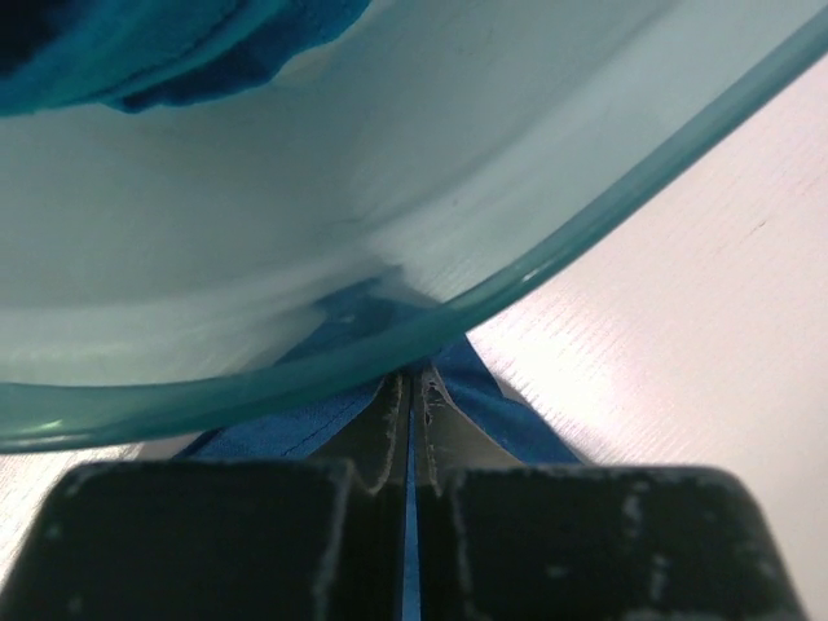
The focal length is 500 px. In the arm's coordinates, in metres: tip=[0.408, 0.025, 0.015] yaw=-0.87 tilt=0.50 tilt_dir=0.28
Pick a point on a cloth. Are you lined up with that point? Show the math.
Cloth: at (127, 54)
Where the gripper would land: (412, 367)
Gap right in the picture ≈ -0.045 m
Gap up in the picture ≈ 0.082 m
Picture right, in the arm's axes = (cos(yaw), sin(yaw)) = (cos(-0.87), sin(-0.87)) = (0.645, -0.764)
Picture up, in the arm's axes = (-sin(yaw), cos(yaw)) = (0.764, 0.645)
Move = gap right × picture right + gap up × picture up = -0.045 × (0.645, -0.764) + 0.082 × (0.764, 0.645) = (0.034, 0.087) m
New position = tip + move = (0.408, 0.025) + (0.034, 0.087) = (0.442, 0.112) m
Length of the move = √(0.034² + 0.087²) = 0.093 m
Lined up (within 0.02 m)? 0.093 ≥ 0.02, so no
